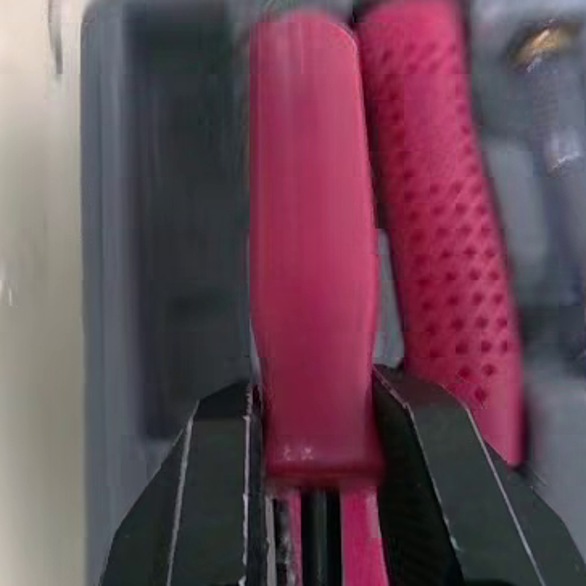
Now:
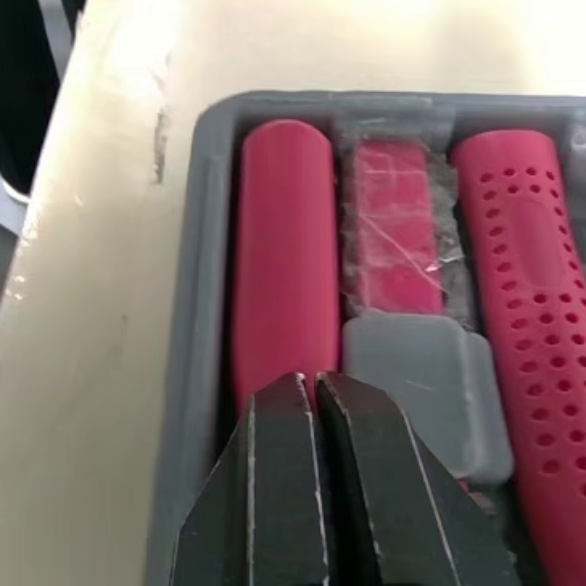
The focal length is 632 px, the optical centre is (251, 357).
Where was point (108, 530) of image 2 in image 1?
[61, 434]
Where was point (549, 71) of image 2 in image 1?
out of view
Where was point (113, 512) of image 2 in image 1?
[63, 418]
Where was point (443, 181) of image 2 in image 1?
hidden
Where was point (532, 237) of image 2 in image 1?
[428, 125]
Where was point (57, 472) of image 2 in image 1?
[8, 386]
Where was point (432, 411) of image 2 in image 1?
hidden
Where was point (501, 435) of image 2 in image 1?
[393, 328]
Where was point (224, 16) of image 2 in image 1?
out of view
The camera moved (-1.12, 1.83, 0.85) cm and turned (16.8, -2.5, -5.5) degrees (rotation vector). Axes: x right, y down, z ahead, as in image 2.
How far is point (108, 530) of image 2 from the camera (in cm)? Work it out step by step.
Same point in image 1: (61, 434)
Lens distortion: small
With the camera's turn undone = (61, 434) rotated by (-16.8, 2.5, 5.5) degrees = (61, 613)
Disparity in y = 613 - 530 = 83 px
Pixels from centre = 613 - 357 = 256 px
Depth = (focal length * move down - pixels from centre * move ahead) / disparity = (632 * 1.83 - 256 * 0.85) / 83 = (1156.56 - 217.6) / 83 = 938.96 / 83 = 11.3 cm
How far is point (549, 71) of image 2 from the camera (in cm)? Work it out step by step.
Same point in image 1: out of view, so can't triangulate
Depth by eye: about 16.9 cm
